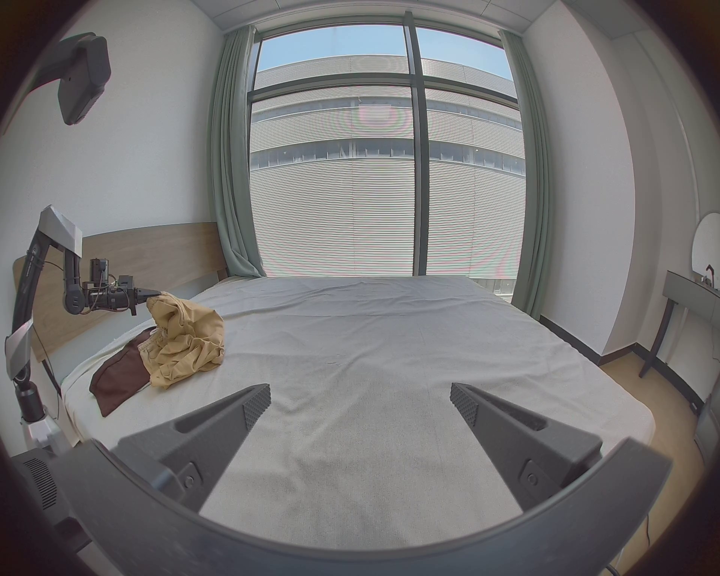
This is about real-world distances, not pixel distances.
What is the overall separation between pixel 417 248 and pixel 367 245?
1.283ft

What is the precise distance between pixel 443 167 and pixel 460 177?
0.499 feet

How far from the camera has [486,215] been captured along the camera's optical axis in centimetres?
130.4

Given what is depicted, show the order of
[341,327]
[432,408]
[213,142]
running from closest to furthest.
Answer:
1. [432,408]
2. [341,327]
3. [213,142]

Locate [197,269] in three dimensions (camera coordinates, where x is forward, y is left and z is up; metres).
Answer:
(1.140, 1.164, 0.136)

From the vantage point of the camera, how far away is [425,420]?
32.8 cm

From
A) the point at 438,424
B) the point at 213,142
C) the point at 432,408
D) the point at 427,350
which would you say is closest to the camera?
the point at 438,424

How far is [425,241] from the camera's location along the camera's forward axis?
4.555 feet

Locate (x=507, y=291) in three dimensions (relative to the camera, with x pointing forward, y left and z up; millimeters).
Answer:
(1473, -1319, -27)

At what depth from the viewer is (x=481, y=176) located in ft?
4.005

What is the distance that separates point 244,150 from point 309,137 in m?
0.518

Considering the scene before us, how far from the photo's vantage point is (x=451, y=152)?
1191mm

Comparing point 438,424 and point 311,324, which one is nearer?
point 438,424

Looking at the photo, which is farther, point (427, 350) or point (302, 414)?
point (427, 350)

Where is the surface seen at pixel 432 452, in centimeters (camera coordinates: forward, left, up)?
(26.2, -12.6, -28.5)

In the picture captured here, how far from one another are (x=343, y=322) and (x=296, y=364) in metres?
0.275

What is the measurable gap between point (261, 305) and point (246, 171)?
1083mm

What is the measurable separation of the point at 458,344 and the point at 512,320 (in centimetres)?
36.2

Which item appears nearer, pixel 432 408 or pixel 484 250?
pixel 432 408

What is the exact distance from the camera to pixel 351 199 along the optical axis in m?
1.414

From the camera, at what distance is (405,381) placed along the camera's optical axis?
0.440 metres

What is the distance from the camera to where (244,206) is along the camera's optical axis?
1.281 m

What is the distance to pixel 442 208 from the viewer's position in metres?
1.320
